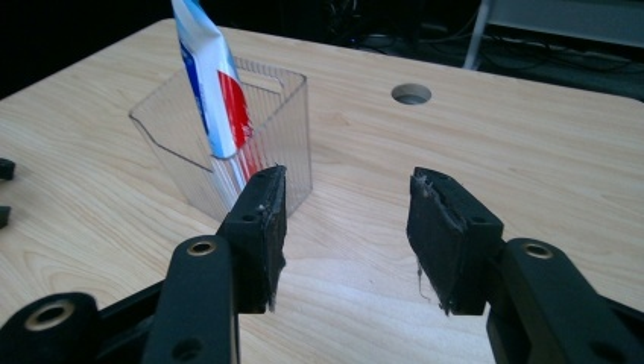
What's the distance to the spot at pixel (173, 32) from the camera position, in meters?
Roughly 0.622 m from the viewpoint.
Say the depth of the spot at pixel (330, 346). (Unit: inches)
Roughly 8.7 in from the viewpoint.
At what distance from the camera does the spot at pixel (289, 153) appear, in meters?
It's roughly 0.253 m from the lens.
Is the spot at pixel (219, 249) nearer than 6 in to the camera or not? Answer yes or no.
Yes.
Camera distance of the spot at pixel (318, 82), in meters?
Approximately 0.455 m.
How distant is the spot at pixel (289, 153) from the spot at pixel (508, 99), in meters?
Looks like 0.297 m.
